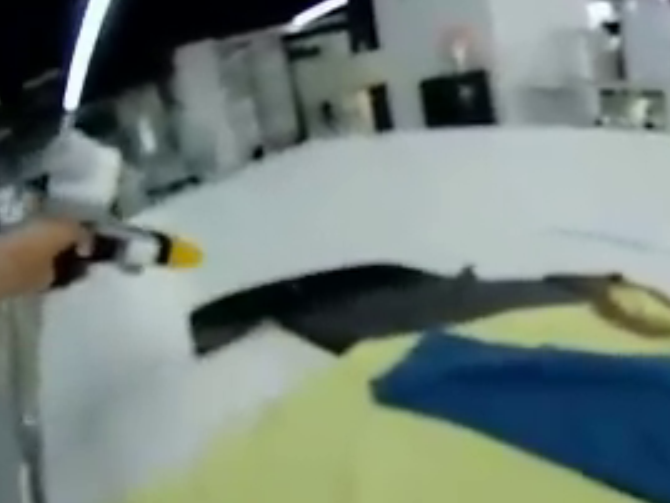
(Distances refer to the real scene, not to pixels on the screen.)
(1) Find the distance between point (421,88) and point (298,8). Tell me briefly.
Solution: Around 11.3 feet.
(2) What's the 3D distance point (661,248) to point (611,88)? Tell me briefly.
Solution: Close to 8.1 feet.
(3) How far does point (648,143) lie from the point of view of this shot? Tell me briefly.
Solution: Depth: 2.8 feet.
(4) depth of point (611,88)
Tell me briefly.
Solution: Close to 8.0 feet.
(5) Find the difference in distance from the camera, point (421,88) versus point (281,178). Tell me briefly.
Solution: Around 5.4 feet, I think.
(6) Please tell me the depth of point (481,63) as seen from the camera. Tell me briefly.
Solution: Its depth is about 9.8 feet.
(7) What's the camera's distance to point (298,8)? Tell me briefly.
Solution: Around 19.0 feet.
